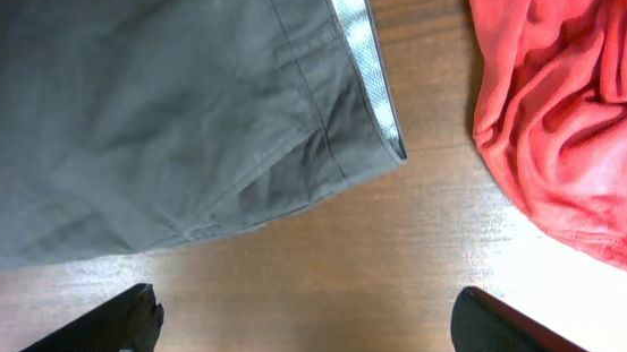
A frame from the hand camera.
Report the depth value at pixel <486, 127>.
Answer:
228 millimeters
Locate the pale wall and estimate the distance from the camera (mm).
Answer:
pale wall not visible
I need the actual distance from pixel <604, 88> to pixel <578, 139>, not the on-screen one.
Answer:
30 millimeters
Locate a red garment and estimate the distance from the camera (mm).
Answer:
<569, 92>, 202 millimeters
